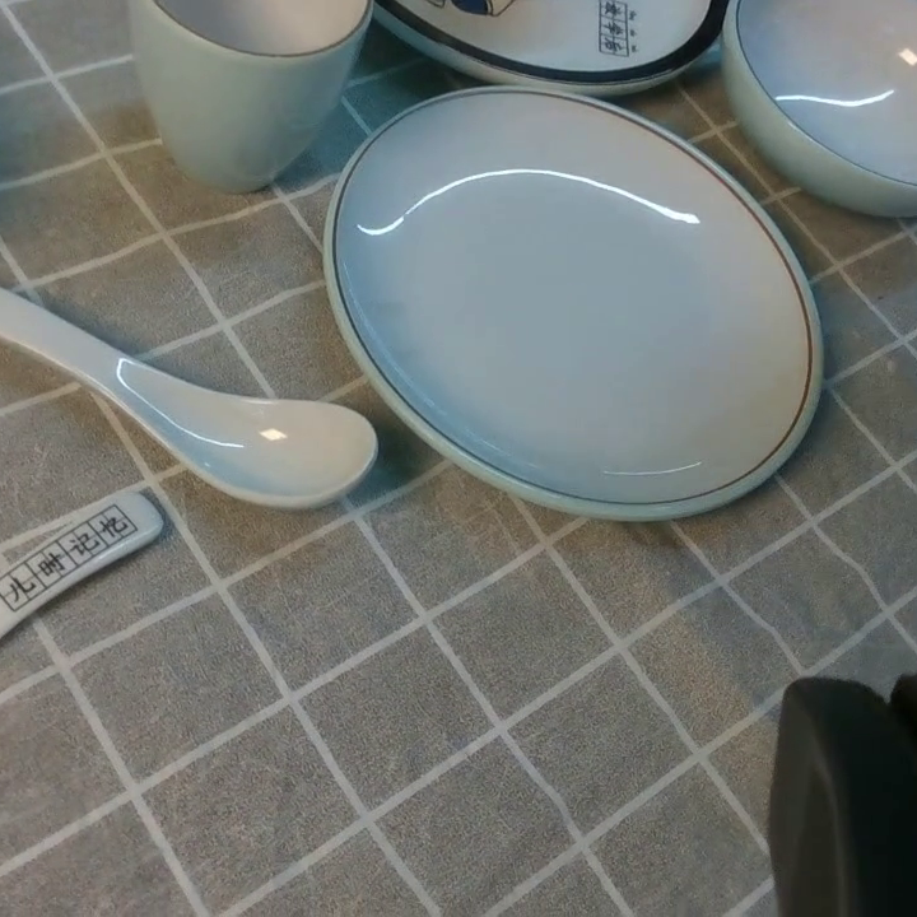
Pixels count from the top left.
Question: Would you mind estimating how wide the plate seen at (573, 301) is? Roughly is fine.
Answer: Maybe 7 inches.

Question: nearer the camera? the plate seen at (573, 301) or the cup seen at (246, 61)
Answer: The cup is nearer the lens.

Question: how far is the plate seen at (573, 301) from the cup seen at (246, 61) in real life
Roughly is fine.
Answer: About 6 inches, straight-line.

